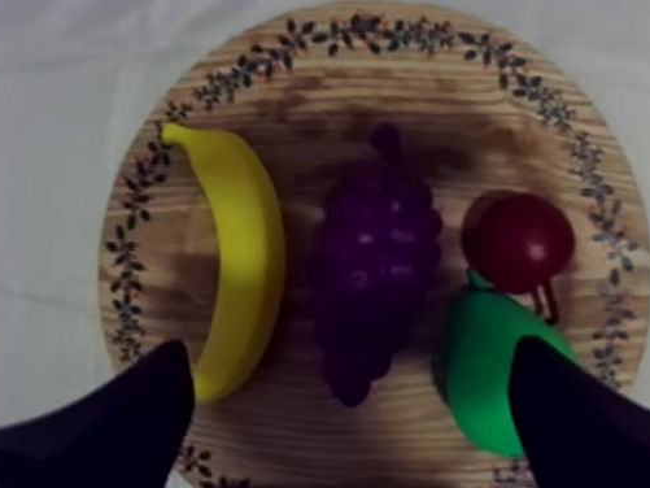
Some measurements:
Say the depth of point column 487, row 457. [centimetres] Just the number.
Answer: 24.2
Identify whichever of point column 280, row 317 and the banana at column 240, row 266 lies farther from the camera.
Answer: point column 280, row 317
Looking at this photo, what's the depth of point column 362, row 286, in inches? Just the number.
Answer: 8.0
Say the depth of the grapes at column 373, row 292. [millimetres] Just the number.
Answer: 203
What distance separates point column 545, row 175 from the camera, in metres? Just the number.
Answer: 0.240
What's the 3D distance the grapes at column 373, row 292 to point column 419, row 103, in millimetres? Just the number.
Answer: 109
